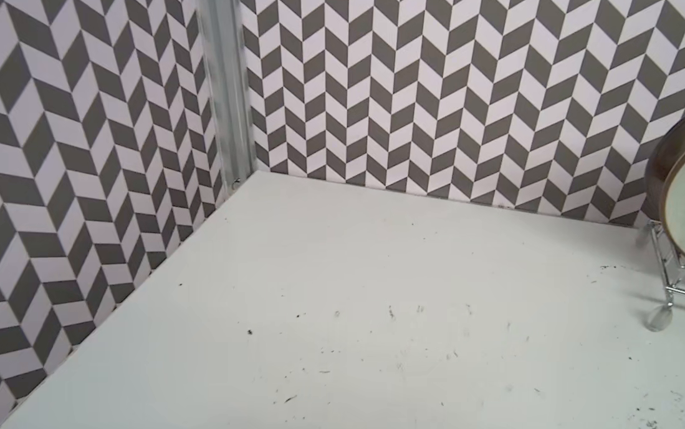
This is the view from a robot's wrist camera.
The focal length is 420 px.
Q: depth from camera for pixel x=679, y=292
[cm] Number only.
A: 31.5
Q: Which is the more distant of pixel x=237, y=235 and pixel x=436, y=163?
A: pixel x=436, y=163
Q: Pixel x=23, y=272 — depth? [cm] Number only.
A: 30.1
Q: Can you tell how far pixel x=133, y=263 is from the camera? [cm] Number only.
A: 40.9
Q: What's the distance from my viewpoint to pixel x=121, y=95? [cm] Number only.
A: 36.6
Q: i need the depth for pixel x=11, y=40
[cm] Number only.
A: 27.0
